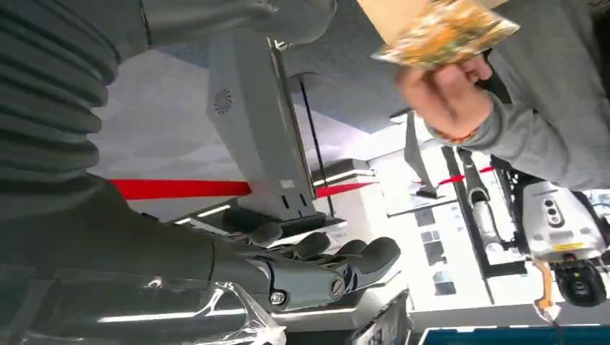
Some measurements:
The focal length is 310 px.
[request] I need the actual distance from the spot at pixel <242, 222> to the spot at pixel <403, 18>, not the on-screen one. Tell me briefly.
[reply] About 0.736m, straight-line.
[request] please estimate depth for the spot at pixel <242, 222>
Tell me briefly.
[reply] The depth is 0.989m.
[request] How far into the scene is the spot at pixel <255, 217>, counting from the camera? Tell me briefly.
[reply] 1.001m from the camera.
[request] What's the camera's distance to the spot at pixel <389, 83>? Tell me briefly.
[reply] Approximately 2.630m.
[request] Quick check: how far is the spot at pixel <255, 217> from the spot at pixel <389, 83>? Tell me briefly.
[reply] They're about 2.060m apart.
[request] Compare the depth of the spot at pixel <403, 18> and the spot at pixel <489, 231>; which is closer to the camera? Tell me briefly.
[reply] It's the spot at pixel <403, 18>.
